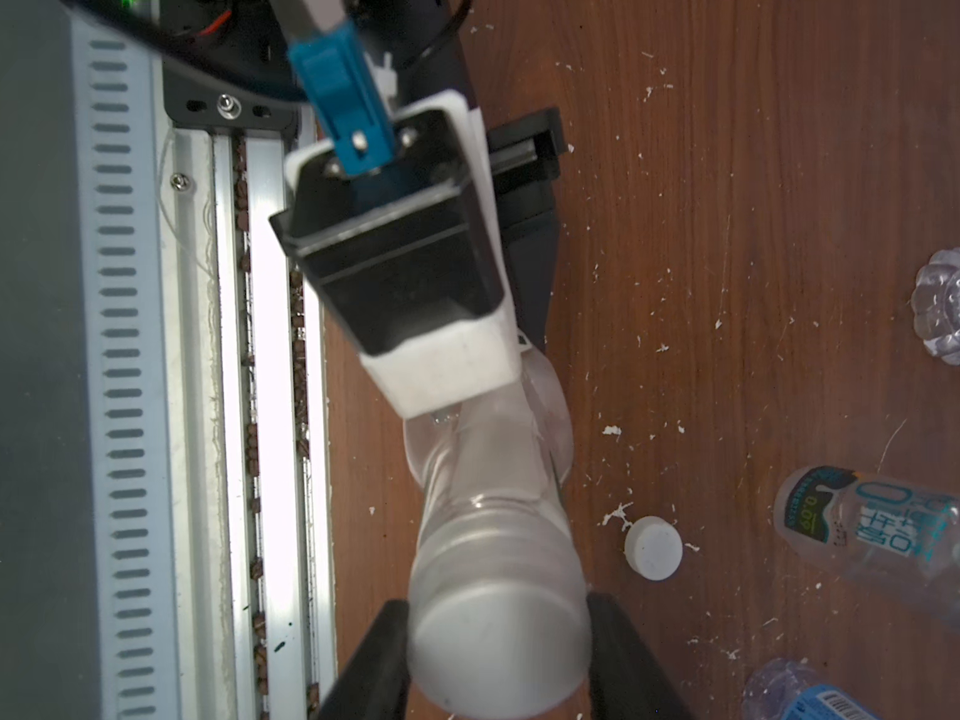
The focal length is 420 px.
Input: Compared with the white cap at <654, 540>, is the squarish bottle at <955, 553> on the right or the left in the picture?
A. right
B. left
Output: A.
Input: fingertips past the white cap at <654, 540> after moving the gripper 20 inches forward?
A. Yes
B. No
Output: A.
